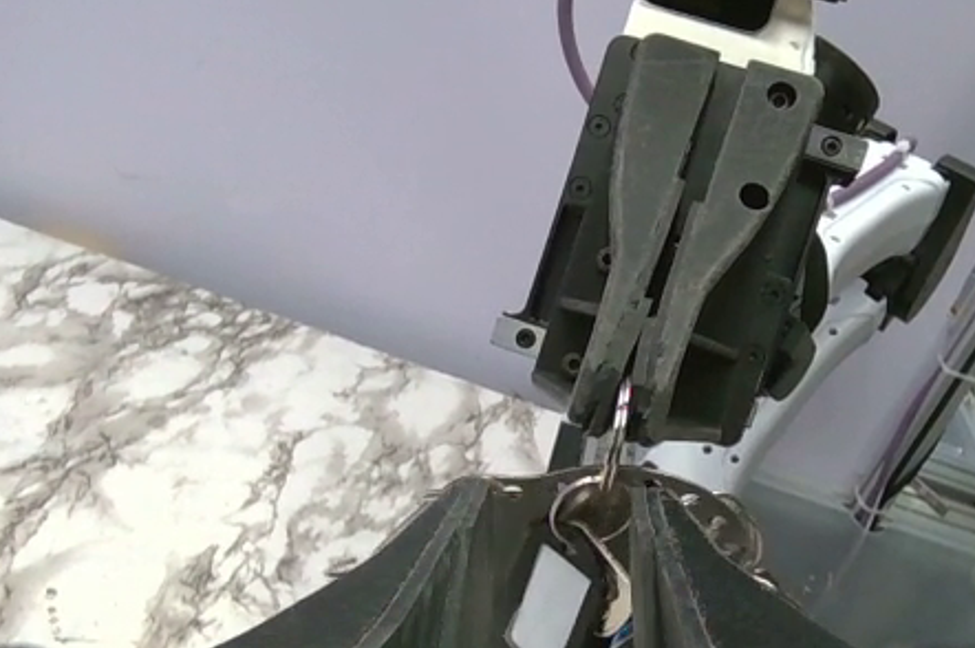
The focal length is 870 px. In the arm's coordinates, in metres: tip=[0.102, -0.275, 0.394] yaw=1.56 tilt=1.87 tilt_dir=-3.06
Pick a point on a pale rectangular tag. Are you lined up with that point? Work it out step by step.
Pale rectangular tag: pixel (545, 609)
Where the gripper would land if lowered straight down: below the image
Error right in the image ≈ 0.007 m
Error up in the image ≈ 0.014 m
Image right, in the arm's axes = (cos(yaw), sin(yaw)) = (cos(1.56), sin(1.56)) = (0.011, 1.000)
Image up, in the arm's axes = (-sin(yaw), cos(yaw)) = (-1.000, 0.011)
Move = error right · image right + error up · image up = 0.007 · (0.011, 1.000) + 0.014 · (-1.000, 0.011) = (-0.014, 0.007) m
Target = tip + move = (0.102, -0.275) + (-0.014, 0.007) = (0.088, -0.268) m
Length of the move = √((-0.014)² + 0.007²) = 0.016 m
Lined up (within 0.02 m)? 0.016 < 0.02, so yes
